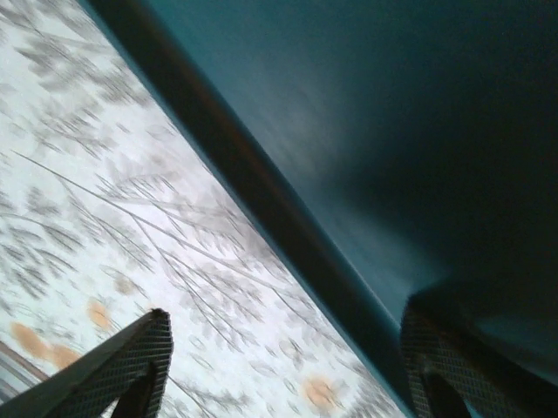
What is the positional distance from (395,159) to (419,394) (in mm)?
59

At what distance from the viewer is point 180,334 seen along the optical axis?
14.8 centimetres

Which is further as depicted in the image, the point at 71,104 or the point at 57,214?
the point at 57,214

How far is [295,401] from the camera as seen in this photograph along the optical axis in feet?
0.447

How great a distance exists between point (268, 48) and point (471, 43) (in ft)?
0.141

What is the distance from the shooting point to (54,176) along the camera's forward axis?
13.9 centimetres

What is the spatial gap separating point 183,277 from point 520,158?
114 millimetres

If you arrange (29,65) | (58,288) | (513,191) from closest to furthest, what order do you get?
1. (513,191)
2. (29,65)
3. (58,288)

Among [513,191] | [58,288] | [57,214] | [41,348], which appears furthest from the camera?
[41,348]

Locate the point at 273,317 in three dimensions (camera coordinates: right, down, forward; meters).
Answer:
(-0.003, 0.038, 0.122)

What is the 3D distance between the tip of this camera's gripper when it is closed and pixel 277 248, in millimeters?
22

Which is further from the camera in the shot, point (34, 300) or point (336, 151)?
point (34, 300)

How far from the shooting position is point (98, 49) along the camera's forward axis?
4.16 inches

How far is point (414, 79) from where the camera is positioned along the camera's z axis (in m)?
0.071

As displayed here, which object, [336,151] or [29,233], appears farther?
[29,233]

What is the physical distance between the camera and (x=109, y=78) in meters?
0.108

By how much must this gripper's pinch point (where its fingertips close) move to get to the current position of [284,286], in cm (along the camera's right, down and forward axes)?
(-0.1, -0.7, 1.8)

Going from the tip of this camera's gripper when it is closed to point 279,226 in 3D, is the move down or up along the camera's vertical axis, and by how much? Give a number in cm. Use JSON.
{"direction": "up", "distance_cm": 2.8}

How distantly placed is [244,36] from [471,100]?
2.09 inches

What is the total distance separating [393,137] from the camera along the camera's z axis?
7.8 cm

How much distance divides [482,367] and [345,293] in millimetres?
44

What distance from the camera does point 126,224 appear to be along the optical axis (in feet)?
0.437

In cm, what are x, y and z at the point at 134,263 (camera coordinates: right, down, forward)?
(-6.1, 2.1, 14.1)

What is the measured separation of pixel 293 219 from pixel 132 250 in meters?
0.077

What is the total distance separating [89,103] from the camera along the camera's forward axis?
0.381ft

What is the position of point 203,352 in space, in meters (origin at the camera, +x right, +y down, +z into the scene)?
(-0.033, 0.061, 0.147)

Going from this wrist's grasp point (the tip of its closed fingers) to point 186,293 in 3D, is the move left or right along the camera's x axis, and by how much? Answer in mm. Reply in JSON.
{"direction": "left", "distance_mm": 40}
